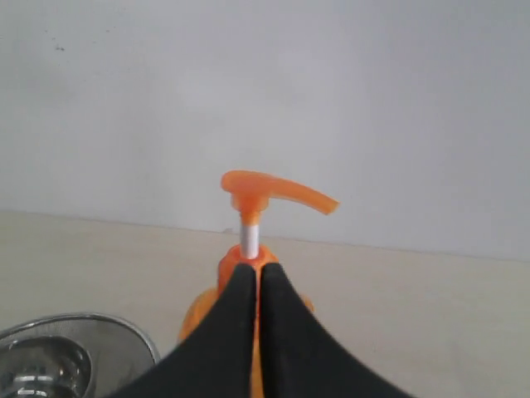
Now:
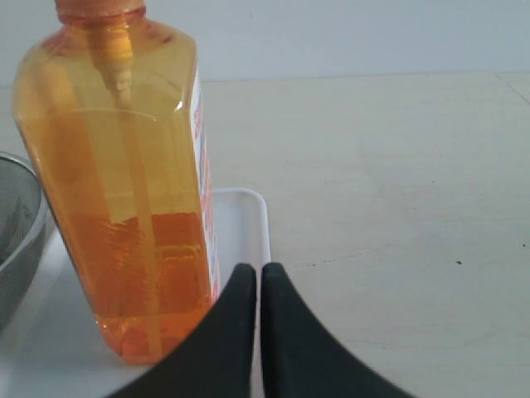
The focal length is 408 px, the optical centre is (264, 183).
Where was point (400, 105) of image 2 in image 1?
[491, 303]
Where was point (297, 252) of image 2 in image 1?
out of view
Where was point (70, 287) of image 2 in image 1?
out of view
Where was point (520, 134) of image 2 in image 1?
out of view
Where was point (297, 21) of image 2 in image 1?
[388, 205]
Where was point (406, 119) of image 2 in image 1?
[497, 321]
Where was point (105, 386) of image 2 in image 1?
out of view
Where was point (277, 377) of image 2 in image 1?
on the gripper
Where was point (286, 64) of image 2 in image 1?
[374, 238]
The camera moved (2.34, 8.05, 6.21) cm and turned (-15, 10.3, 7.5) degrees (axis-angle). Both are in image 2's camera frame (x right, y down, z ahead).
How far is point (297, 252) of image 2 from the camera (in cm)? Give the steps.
Match in image 1: out of view, so can't triangulate
Estimated depth ≈ 36.1 cm
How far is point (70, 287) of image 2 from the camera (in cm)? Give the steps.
Match in image 1: out of view, so can't triangulate
Estimated depth ≈ 33.3 cm
